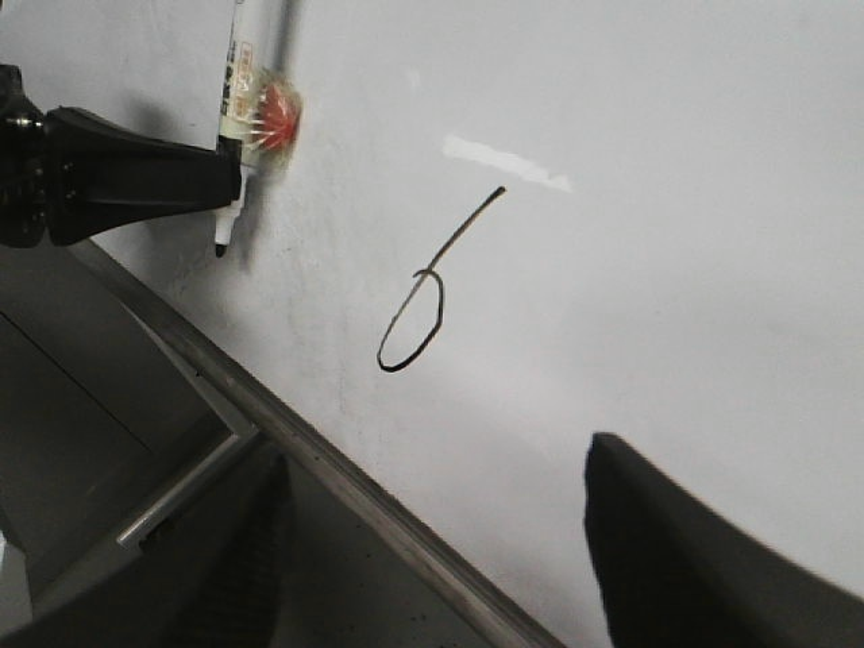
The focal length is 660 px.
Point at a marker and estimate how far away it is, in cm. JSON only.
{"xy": [262, 107], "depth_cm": 30.0}
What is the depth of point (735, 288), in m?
0.18
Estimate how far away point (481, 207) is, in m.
0.24
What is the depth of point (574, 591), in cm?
22.6
